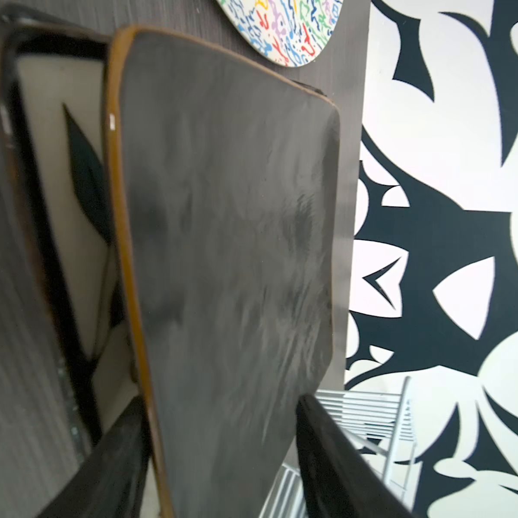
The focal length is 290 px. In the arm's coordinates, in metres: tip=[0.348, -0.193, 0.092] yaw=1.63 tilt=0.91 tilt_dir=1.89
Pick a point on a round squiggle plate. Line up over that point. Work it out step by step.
Round squiggle plate: at (287, 27)
Where the gripper would land: (92, 331)
Error right in the image ≈ 0.171 m
Error up in the image ≈ 0.169 m
Image right, in the arm's axes = (cos(yaw), sin(yaw)) = (cos(1.63), sin(1.63)) = (-0.059, 0.998)
Image up, in the arm's axes = (-sin(yaw), cos(yaw)) = (-0.998, -0.059)
Move = error right × image right + error up × image up = 0.171 × (-0.059, 0.998) + 0.169 × (-0.998, -0.059) = (-0.179, 0.161) m
New position = tip + move = (0.348, -0.193) + (-0.179, 0.161) = (0.169, -0.032) m
Distance to move = √((-0.179)² + 0.161²) = 0.241 m
Lined up already (within 0.02 m)? 0.241 ≥ 0.02, so no
